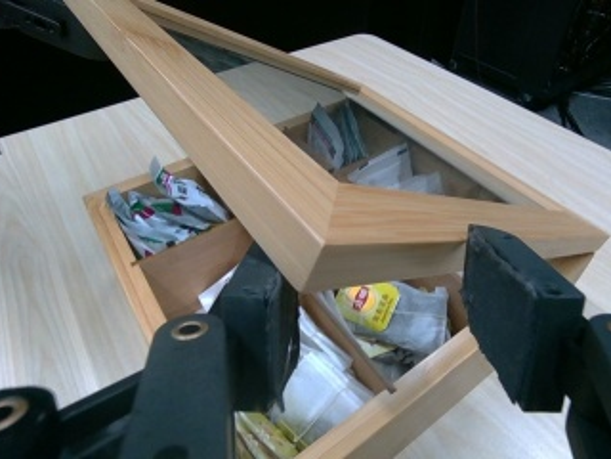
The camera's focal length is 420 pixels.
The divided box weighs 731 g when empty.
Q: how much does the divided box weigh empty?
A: 731 g
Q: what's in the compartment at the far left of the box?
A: A bunch of small, shiny, silvery packets with coloured printing.
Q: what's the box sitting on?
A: a pale tabletop
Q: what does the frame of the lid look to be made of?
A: It looks like light-coloured wood.
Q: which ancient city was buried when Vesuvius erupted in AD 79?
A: Pompeii was buried, along with nearby towns such as Herculaneum.
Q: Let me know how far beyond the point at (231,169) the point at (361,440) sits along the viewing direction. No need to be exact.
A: 8 cm
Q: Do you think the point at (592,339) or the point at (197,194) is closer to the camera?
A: the point at (592,339)
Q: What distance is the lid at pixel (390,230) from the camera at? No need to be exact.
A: 8 cm
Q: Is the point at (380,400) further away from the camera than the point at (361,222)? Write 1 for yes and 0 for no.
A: 1
